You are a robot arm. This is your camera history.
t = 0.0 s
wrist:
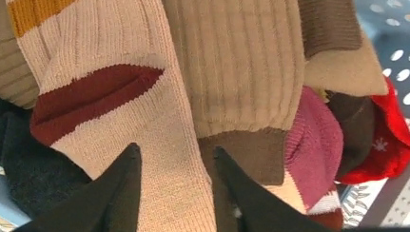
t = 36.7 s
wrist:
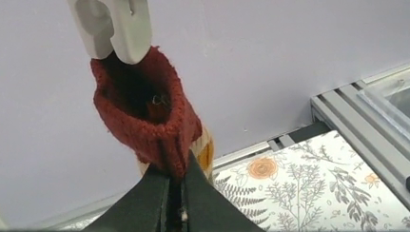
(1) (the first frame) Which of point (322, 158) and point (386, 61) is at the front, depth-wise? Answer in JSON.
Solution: {"answer": "point (322, 158)"}
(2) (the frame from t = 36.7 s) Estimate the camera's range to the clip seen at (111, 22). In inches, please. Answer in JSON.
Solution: {"answer_in": 4.4}
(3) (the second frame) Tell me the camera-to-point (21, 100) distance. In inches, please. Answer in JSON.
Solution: {"answer_in": 22.0}
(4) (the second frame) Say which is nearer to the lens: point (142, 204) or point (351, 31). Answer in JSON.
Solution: {"answer": "point (142, 204)"}
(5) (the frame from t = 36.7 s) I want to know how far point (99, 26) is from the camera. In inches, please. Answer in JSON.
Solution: {"answer_in": 4.4}
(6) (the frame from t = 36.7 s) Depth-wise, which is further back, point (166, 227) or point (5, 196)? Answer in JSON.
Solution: {"answer": "point (5, 196)"}
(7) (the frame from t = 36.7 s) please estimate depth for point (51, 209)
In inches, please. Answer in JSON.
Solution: {"answer_in": 26.1}
